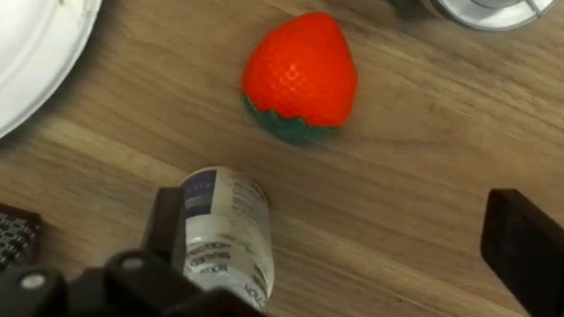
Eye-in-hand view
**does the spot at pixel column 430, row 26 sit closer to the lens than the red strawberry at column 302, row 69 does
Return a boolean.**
false

